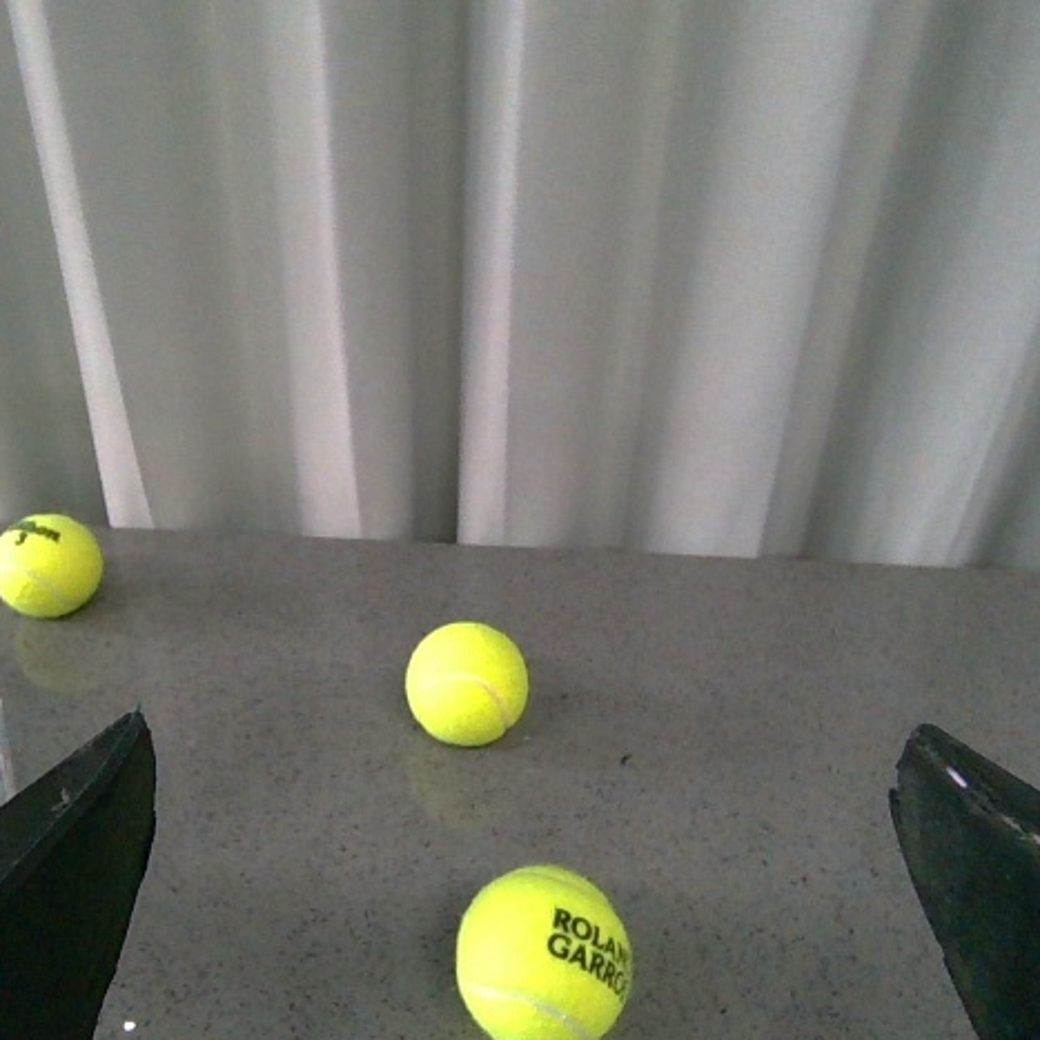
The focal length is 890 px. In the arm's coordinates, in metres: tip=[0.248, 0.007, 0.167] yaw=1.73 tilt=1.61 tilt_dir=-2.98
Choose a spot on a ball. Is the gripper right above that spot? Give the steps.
Ball: pixel (544, 960)
Where the gripper would land: below the picture
Offset right in the picture ≈ 0.024 m
Offset up in the picture ≈ 0.129 m
Picture right, in the arm's axes = (cos(yaw), sin(yaw)) = (cos(1.73), sin(1.73)) = (-0.159, 0.987)
Picture up, in the arm's axes = (-sin(yaw), cos(yaw)) = (-0.987, -0.159)
Move = offset right · picture right + offset up · picture up = 0.024 · (-0.159, 0.987) + 0.129 · (-0.987, -0.159) = (-0.131, 0.003) m
Target = tip + move = (0.248, 0.007) + (-0.131, 0.003) = (0.117, 0.010) m
Distance to move = √((-0.131)² + 0.003²) = 0.131 m
Lined up (within 0.02 m)? 0.131 ≥ 0.02, so no
